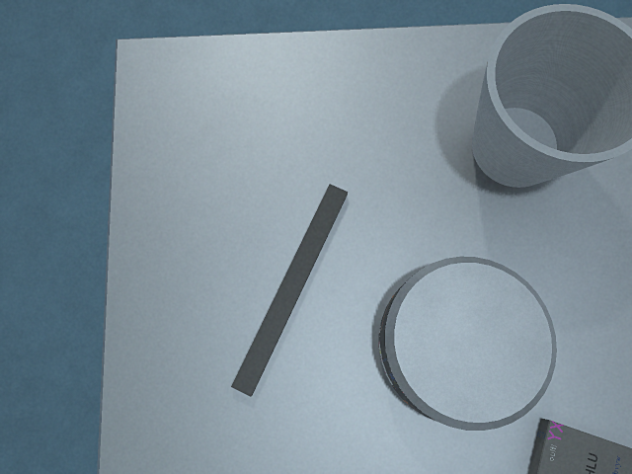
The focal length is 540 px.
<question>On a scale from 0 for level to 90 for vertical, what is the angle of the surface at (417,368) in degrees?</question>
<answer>~0°.</answer>
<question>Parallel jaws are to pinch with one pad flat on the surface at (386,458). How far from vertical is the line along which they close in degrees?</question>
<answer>~0°.</answer>
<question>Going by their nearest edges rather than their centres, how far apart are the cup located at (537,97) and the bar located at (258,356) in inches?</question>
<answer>~3.0 inches.</answer>
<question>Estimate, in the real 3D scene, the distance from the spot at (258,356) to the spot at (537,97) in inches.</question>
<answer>~8.6 inches.</answer>
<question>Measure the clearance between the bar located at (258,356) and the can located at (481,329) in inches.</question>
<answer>~1.8 inches.</answer>
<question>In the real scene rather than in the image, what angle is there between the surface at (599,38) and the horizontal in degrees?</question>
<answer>~80°.</answer>
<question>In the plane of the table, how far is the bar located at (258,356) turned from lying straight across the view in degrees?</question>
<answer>~65°.</answer>
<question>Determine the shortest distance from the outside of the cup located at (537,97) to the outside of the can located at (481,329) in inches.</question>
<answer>~1.9 inches.</answer>
